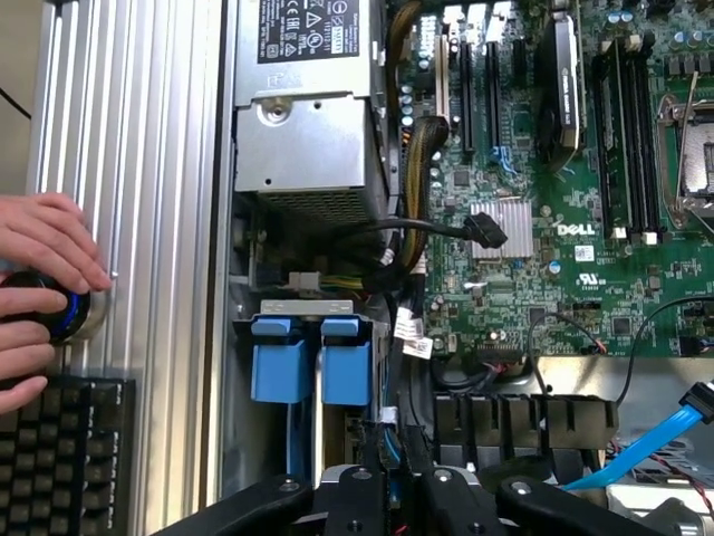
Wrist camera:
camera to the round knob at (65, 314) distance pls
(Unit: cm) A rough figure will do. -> 36
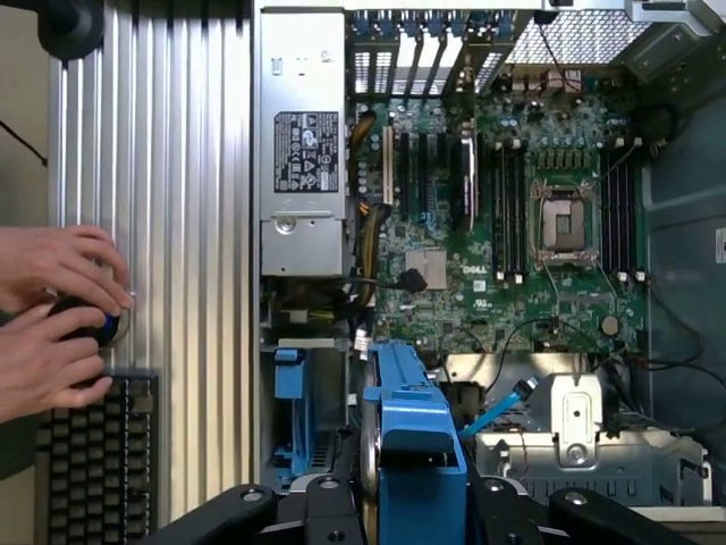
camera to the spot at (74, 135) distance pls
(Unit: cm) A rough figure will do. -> 52
